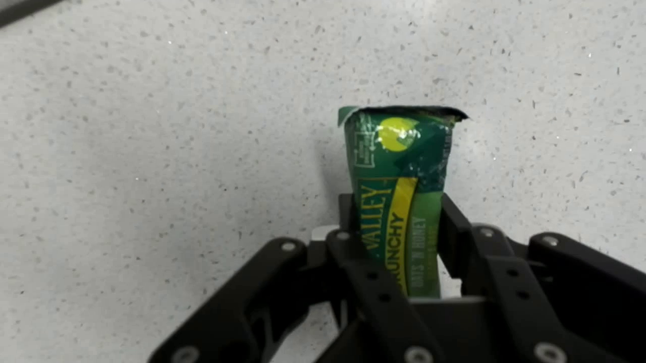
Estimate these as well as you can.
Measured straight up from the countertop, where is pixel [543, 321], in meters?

0.134

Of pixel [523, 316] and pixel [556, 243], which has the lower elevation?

pixel [556, 243]

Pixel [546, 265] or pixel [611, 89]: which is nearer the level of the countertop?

pixel [611, 89]

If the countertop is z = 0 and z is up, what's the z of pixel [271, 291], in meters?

0.108

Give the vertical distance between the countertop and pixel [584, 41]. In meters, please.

0.000

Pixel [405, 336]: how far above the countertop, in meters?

0.139

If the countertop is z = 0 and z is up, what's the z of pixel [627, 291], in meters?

0.116

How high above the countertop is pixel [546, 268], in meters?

0.094

